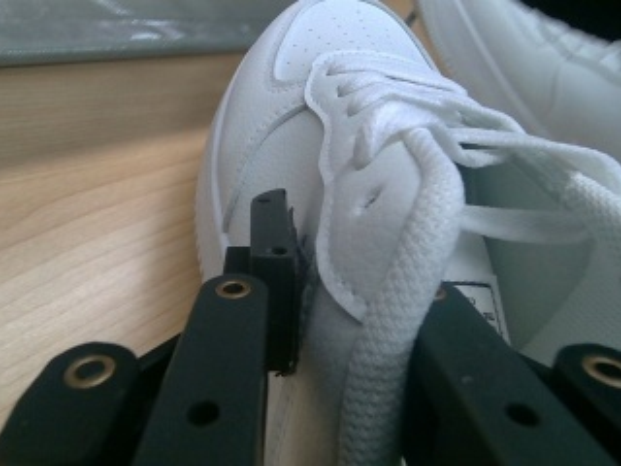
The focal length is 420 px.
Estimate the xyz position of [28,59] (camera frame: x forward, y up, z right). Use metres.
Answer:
(0.190, 0.083, -0.135)

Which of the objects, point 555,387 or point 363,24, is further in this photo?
point 363,24

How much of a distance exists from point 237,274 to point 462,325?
40 mm

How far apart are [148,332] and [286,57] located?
0.12 meters

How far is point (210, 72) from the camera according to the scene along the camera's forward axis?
0.26 meters

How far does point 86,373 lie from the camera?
2.33 inches

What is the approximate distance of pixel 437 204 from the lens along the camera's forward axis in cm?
7.7

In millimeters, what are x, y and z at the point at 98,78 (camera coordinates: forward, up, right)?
(210, 80, -110)

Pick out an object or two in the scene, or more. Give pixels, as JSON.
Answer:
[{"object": "lace", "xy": [392, 119]}]

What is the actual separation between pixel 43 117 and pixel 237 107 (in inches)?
3.74

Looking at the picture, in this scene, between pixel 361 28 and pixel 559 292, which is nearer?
pixel 559 292

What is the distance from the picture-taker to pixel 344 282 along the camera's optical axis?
8.0 centimetres

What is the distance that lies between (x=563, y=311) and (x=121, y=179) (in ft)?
0.58

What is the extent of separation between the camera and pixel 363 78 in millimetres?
139

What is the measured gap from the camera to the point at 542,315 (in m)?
0.12

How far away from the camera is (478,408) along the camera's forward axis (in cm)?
5.3

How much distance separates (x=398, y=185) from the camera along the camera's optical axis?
84mm

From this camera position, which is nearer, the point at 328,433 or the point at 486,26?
the point at 328,433
